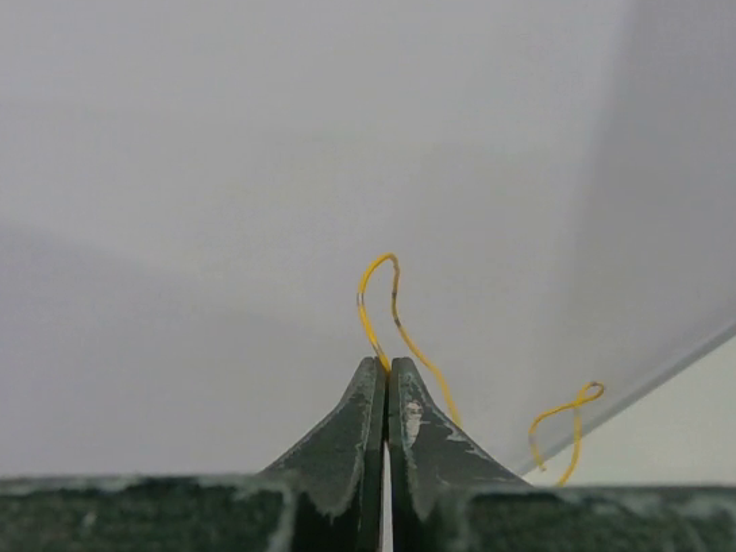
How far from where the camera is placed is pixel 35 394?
2.085 ft

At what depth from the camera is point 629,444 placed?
0.833 meters

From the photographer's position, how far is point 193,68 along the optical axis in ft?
1.936

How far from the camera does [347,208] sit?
2.246ft

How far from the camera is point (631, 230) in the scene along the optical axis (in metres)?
0.829

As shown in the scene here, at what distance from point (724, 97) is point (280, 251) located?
0.665 metres

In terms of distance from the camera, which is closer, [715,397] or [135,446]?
[135,446]

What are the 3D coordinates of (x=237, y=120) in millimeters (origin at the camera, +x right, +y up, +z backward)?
(-135, 160, -617)

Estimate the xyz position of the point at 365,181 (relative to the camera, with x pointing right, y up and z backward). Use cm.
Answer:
(-0.2, 10.9, -68.1)

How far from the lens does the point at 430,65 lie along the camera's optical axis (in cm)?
66.5

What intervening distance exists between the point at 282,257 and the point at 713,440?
2.086 feet

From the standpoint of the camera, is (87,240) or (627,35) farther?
(627,35)

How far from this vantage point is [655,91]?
30.45 inches

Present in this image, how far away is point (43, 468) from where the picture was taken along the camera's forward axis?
66.1 cm

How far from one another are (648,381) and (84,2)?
0.909 metres

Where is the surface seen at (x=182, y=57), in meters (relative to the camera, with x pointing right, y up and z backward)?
(-0.180, 0.213, -0.584)

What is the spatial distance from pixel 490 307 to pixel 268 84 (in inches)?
15.81

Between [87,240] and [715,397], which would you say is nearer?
[87,240]

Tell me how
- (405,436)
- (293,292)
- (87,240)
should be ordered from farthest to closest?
1. (293,292)
2. (87,240)
3. (405,436)

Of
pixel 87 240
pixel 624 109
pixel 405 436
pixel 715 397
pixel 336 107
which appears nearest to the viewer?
pixel 405 436

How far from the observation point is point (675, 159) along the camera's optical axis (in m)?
0.818

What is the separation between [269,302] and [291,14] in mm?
311

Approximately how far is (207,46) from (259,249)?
21.4 centimetres
